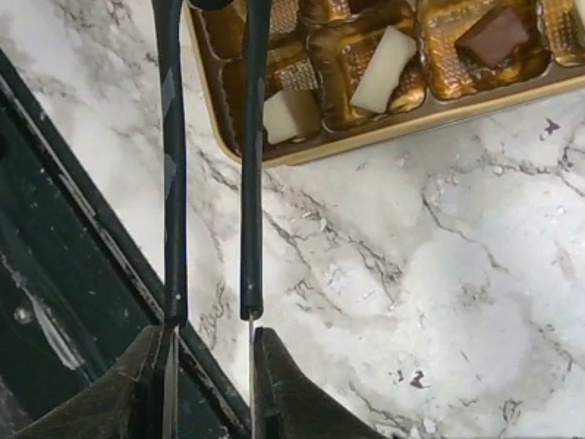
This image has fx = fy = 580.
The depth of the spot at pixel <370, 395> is 30.9 centimeters.
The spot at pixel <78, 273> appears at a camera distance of 34.8 centimeters.
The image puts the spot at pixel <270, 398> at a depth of 9.4 centimeters.
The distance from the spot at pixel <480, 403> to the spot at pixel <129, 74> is 25.7 centimeters.
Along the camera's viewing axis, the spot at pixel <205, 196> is 31.9 centimeters out.
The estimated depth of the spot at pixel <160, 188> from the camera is 32.5 centimeters.
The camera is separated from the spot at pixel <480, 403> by 29.5 centimeters.
